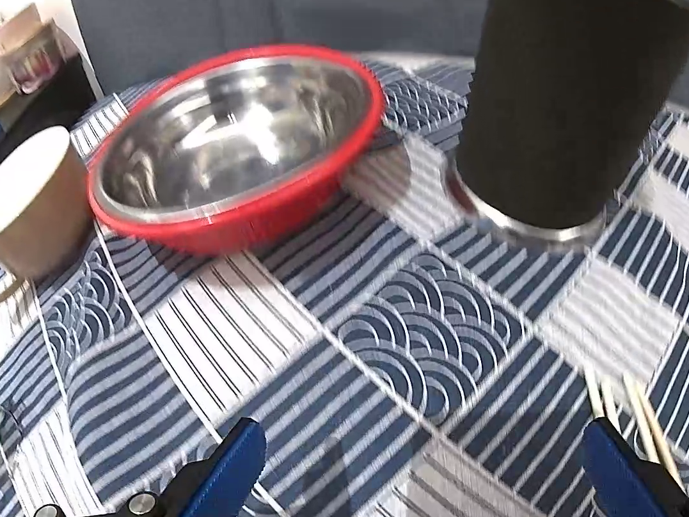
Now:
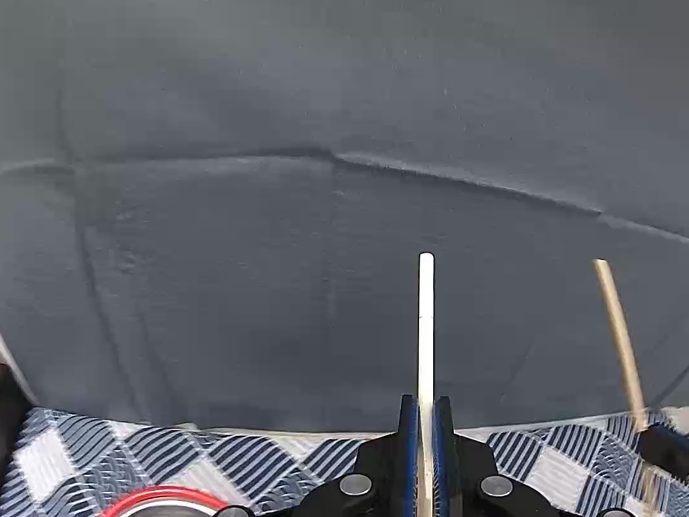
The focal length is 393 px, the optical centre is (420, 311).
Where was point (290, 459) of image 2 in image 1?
[397, 69]
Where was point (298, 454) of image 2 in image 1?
[407, 67]
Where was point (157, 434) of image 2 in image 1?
hidden
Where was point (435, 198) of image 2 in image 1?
out of view
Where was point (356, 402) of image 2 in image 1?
[478, 4]
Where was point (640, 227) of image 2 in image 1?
out of view
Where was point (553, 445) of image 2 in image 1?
[687, 124]
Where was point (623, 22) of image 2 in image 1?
out of view
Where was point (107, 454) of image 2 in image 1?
hidden
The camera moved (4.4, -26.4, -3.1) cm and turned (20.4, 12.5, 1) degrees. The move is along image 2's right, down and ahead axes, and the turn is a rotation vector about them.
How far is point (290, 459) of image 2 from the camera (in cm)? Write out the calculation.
Match in image 1: (397, 69)
Lens distortion: too large to triangulate
Estimated depth ~ 39.3 cm
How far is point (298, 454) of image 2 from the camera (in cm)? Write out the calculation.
Match in image 1: (407, 67)
Lens distortion: too large to triangulate
Estimated depth ~ 40.2 cm
